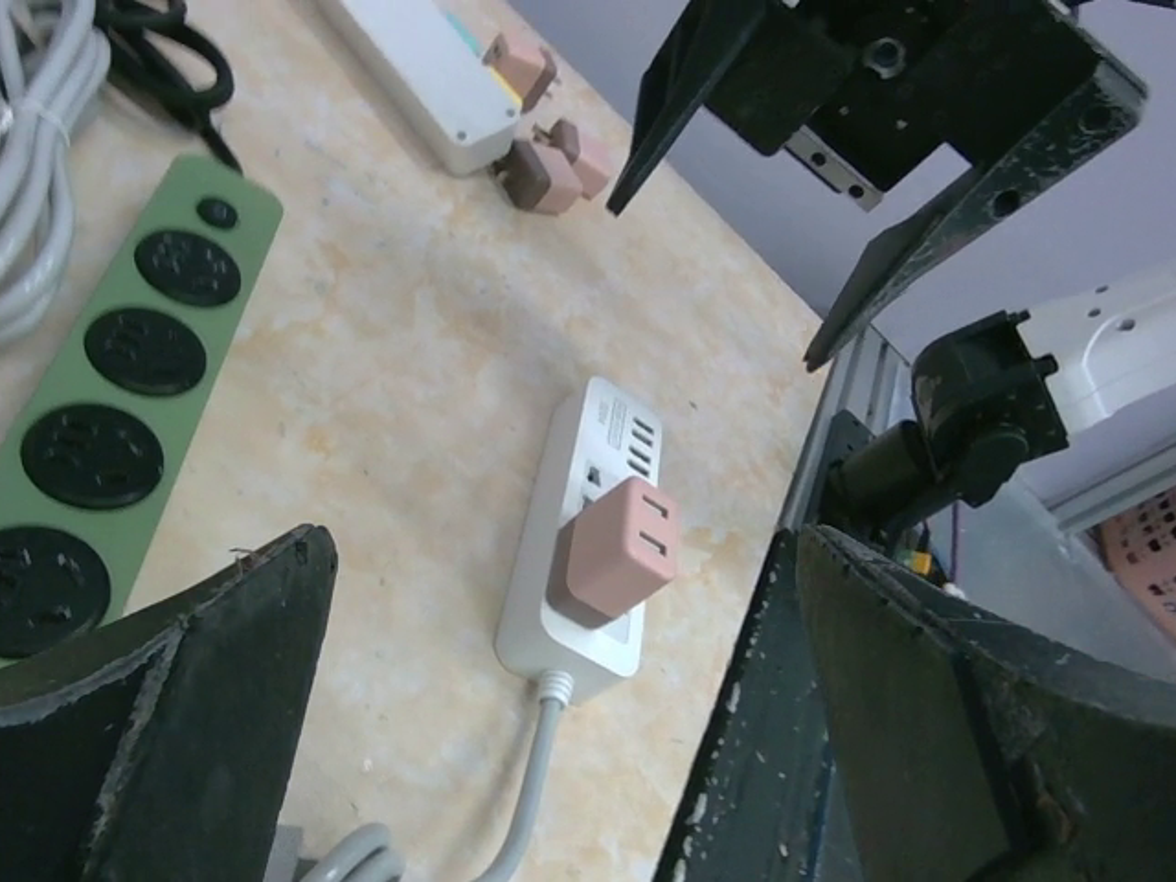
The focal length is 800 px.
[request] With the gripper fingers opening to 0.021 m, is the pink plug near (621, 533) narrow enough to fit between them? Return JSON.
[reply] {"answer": false}
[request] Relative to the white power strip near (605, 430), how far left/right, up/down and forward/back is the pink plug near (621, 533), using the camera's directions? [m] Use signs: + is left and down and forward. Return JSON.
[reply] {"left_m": 0.000, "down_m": 0.037, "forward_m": -0.104}
